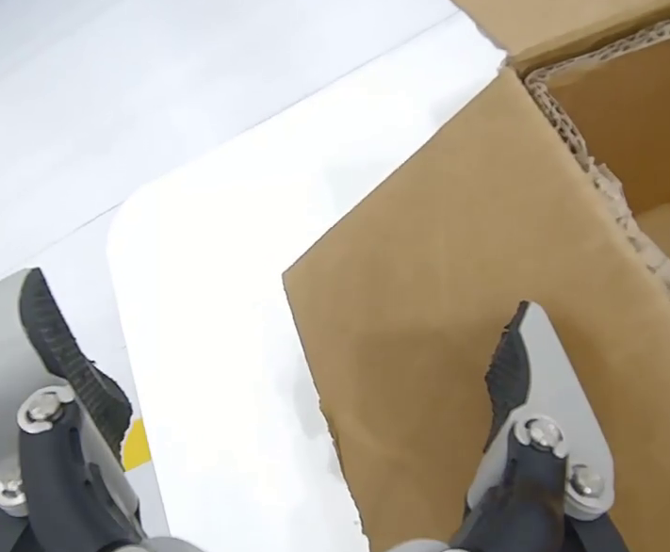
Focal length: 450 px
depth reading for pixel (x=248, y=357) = 293mm
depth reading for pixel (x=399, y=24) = 1231mm
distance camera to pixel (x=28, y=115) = 1421mm
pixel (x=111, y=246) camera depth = 346mm
